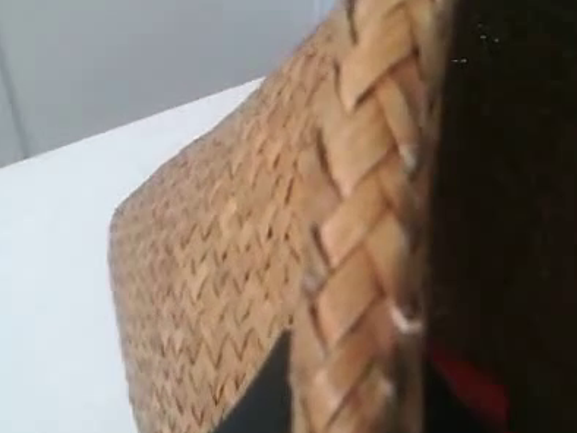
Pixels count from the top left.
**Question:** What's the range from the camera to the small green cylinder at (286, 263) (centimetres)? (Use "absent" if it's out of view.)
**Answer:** absent

